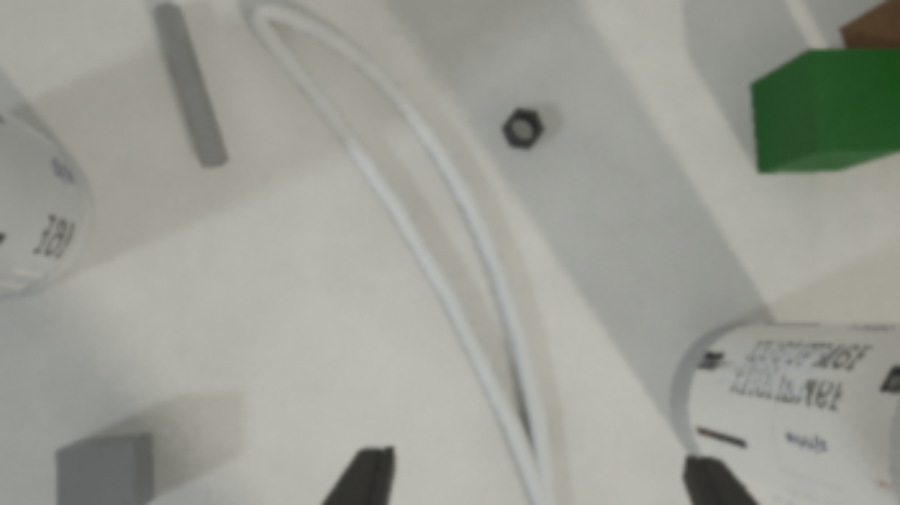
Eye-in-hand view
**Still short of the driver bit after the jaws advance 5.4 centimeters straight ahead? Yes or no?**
Yes.

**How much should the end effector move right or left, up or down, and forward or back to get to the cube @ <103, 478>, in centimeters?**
12.2 centimeters left; 5.6 centimeters down; 6.2 centimeters forward.

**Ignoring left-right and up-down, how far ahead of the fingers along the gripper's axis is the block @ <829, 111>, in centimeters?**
14.6 centimeters.

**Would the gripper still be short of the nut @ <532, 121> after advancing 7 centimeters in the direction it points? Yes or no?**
Yes.

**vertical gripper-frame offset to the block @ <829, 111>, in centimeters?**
3.5 centimeters up.

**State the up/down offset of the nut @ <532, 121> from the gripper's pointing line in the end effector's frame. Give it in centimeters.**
2.9 centimeters up.

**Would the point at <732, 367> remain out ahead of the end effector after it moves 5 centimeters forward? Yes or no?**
Yes.

